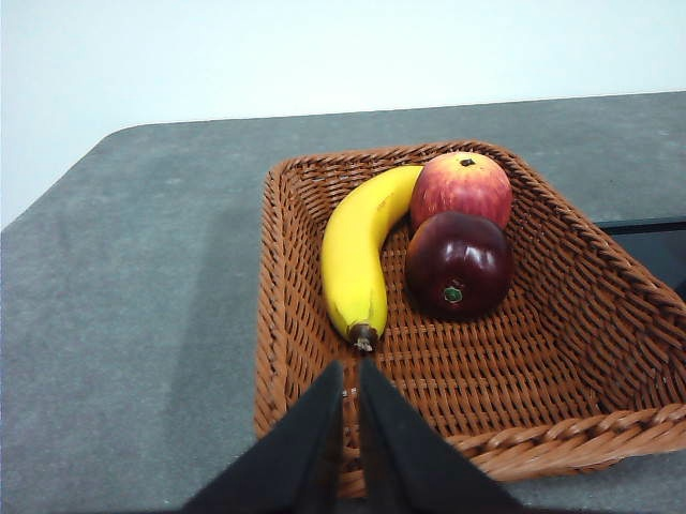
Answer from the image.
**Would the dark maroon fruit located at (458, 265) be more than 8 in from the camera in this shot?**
yep

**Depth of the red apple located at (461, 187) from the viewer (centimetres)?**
approx. 31.6 cm

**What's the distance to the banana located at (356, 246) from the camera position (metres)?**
approx. 0.299 m

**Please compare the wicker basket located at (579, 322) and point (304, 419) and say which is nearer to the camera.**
point (304, 419)

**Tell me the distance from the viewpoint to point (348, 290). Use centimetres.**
approx. 26.6 cm

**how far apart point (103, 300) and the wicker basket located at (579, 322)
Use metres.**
approx. 0.309 m

